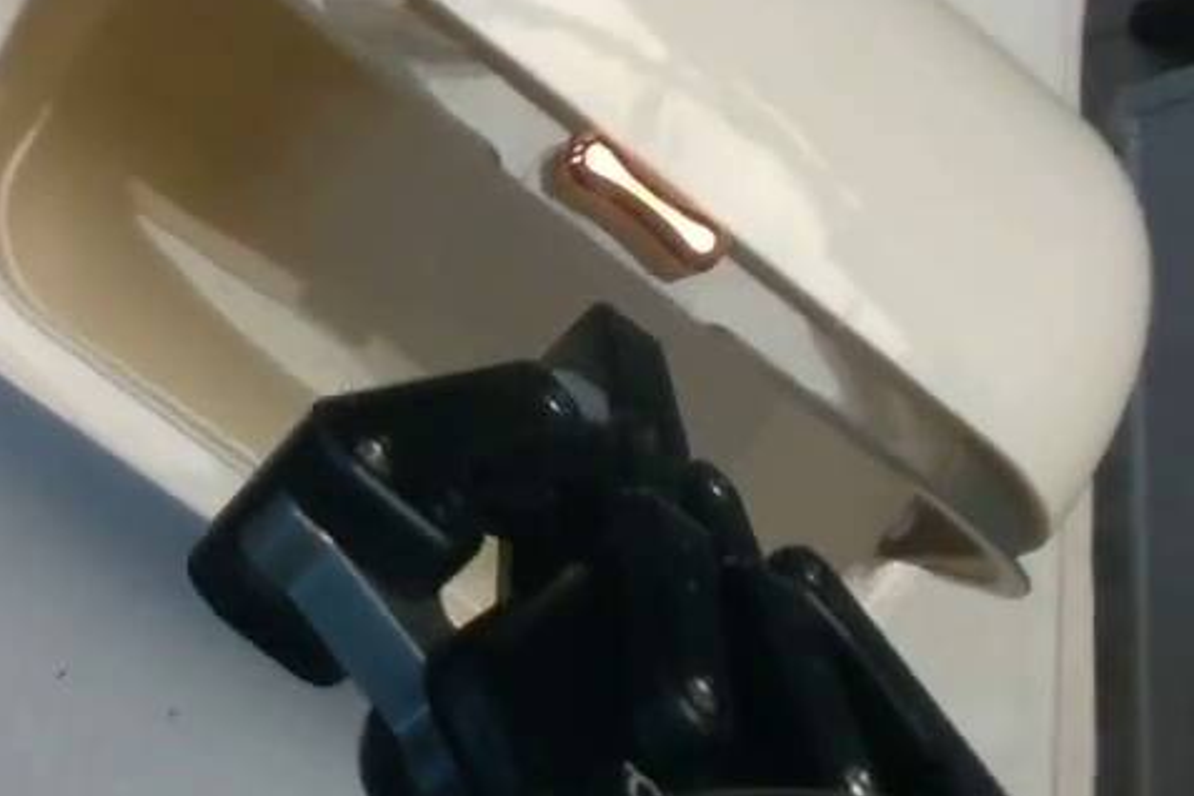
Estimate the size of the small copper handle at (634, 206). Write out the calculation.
Real size: about 4.3 cm
Opposite edges: (561, 148), (710, 267)
Size in pixels = sqrt((710 - 561)^2 + (267 - 148)^2) = 191 px
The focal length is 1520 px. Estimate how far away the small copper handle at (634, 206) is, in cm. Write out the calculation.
Distance = focal length * real size / size in pixels = 1520 * 4.3 / 191 = 34.2 cm
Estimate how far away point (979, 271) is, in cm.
36.7
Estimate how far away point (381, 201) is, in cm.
58.5
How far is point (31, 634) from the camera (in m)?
0.581
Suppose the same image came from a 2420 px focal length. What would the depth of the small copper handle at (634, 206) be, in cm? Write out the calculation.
Distance = focal length * real size / size in pixels = 2420 * 4.3 / 191 = 54.5 cm
